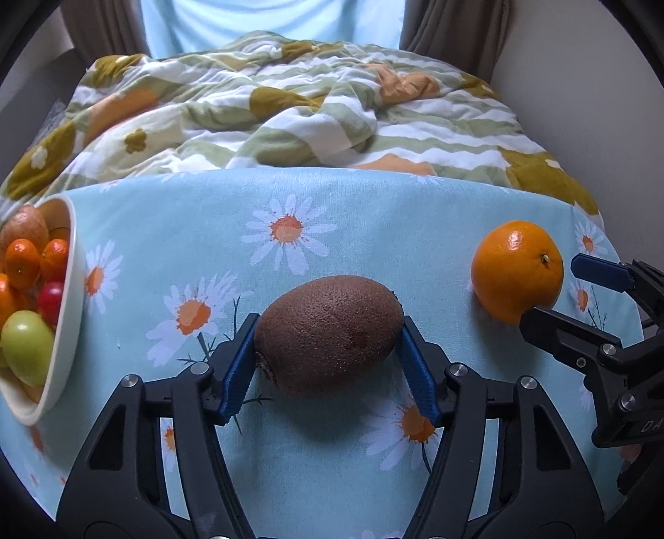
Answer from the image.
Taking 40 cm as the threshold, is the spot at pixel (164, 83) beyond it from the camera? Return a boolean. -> True
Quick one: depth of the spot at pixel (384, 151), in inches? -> 17.6 in.
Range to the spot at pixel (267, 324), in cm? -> 9.9 cm.
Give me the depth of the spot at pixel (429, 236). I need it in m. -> 0.154 m.
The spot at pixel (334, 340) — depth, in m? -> 0.090 m.
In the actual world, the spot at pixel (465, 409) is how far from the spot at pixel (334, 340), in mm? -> 52 mm.
